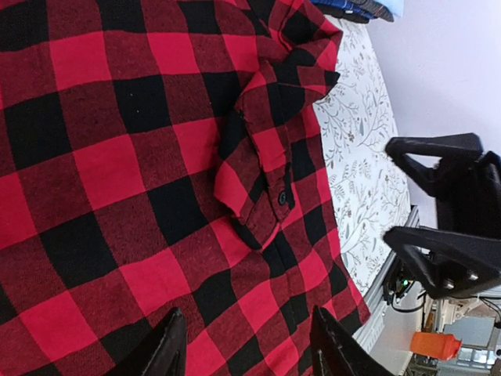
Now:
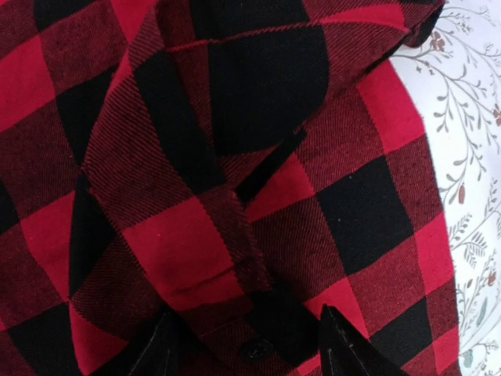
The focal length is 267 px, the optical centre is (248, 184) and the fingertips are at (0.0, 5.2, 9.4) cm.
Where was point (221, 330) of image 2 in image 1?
[276, 184]
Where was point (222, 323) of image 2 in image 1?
[277, 180]
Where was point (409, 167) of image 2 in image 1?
[314, 145]
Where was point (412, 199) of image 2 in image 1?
[314, 157]
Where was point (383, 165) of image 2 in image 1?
[304, 142]
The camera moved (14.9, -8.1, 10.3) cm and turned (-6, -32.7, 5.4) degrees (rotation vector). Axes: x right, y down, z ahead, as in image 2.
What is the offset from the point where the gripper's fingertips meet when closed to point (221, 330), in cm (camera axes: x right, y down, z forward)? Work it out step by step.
In image 1: (276, 184)
Lens distortion: large, but it mostly cancels out here
Without the rotation = (276, 184) rotated by (6, 32.7, -5.4) degrees = (461, 139)
Shift in x = 461 - 221 = 240 px
Pixels from centre = 461 - 248 = 213 px
Depth = (focal length * move right - pixels from centre * move ahead) / shift = (267 * 14.9 - 213 * 10.3) / 240 = (3978.3 - 2193.9) / 240 = 1784.4 / 240 = 7.4 cm
Right of the camera ~ -0.8 cm
Down from the camera ~ 4.6 cm
Offset = (right, down, depth) - fingertips = (-0.8, 4.6, 7.4) - (0.0, 5.2, 9.4) = (-0.8, -0.6, -2.0) cm
Would closing now pinch that exact spot? maybe
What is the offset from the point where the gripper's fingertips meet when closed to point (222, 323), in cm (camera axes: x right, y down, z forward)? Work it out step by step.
In image 1: (277, 180)
Lens distortion: large, but it mostly cancels out here
Without the rotation = (277, 180) rotated by (6, 32.7, -5.4) degrees = (462, 134)
Shift in x = 462 - 222 = 240 px
Pixels from centre = 462 - 248 = 214 px
Depth = (focal length * move right - pixels from centre * move ahead) / shift = (267 * 14.9 - 214 * 10.3) / 240 = (3978.3 - 2204.2) / 240 = 1774.1 / 240 = 7.4 cm
Right of the camera ~ -0.8 cm
Down from the camera ~ 4.3 cm
Offset = (right, down, depth) - fingertips = (-0.8, 4.3, 7.4) - (0.0, 5.2, 9.4) = (-0.8, -0.9, -2.0) cm
Would closing now pinch that exact spot? maybe
